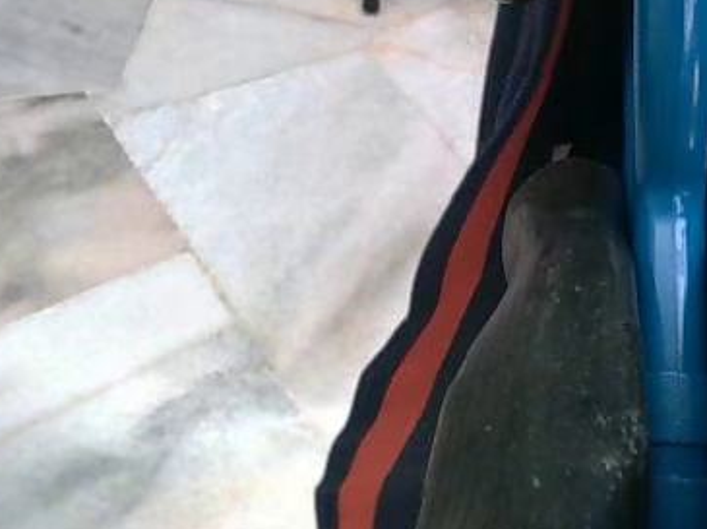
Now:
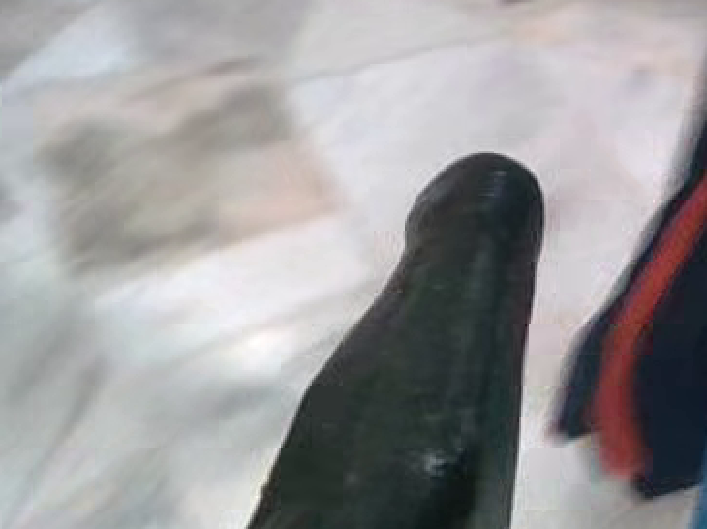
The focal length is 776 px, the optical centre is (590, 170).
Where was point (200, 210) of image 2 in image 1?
[20, 266]
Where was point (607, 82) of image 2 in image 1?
[471, 94]
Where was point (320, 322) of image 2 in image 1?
[169, 378]
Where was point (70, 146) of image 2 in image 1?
out of view
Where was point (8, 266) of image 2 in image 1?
out of view
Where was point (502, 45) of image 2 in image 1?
[358, 61]
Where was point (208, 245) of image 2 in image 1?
[31, 304]
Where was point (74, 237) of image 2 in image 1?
out of view
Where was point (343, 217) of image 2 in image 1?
[190, 260]
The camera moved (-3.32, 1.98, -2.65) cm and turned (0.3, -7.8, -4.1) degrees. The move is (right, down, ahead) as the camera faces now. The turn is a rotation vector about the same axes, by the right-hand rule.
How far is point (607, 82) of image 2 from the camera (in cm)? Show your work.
In image 1: (471, 94)
Lens distortion: small
With the camera's turn undone = (471, 94) rotated by (-0.3, 7.8, 4.1) degrees = (583, 94)
Disparity in x = 583 - 607 = -24 px
Pixels from centre = 583 - 590 = -7 px
Depth = (focal length × move right - pixels from centre × move ahead) / disparity = (776 × (-3.32) - (-7) × (-2.65)) / (-24) = (-2576.32 - 18.55) / (-24) = -2594.87 / (-24) = 108.1 cm
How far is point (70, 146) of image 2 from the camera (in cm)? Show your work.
In image 1: out of view, so can't triangulate
Estimated depth ≈ 100.2 cm
